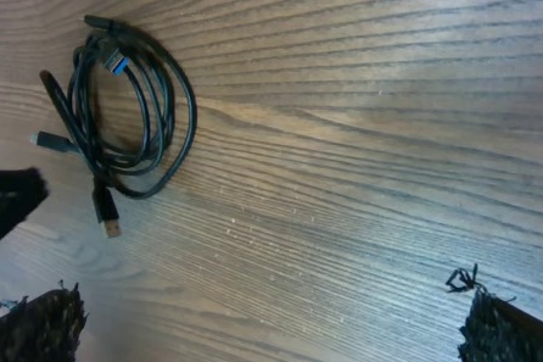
Q: How far from the tips of my gripper is the black USB plug at (106, 211)?
A: about 23.8 centimeters
